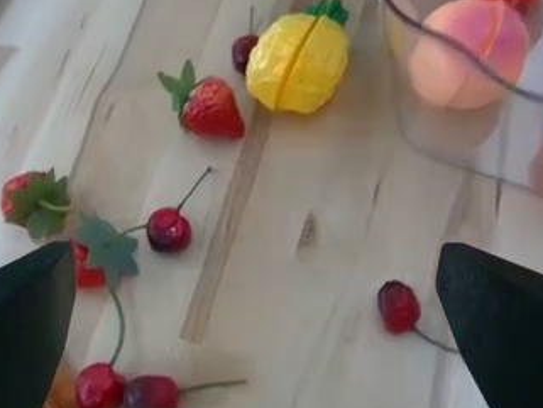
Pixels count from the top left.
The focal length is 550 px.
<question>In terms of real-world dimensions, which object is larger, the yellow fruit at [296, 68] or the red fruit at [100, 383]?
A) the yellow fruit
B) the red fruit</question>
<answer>A</answer>
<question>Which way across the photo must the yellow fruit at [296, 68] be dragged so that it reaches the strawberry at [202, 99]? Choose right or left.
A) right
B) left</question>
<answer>B</answer>
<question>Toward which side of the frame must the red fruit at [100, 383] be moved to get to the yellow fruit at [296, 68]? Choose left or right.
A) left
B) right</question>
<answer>B</answer>
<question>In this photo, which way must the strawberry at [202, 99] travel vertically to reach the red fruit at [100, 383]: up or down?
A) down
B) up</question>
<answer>A</answer>
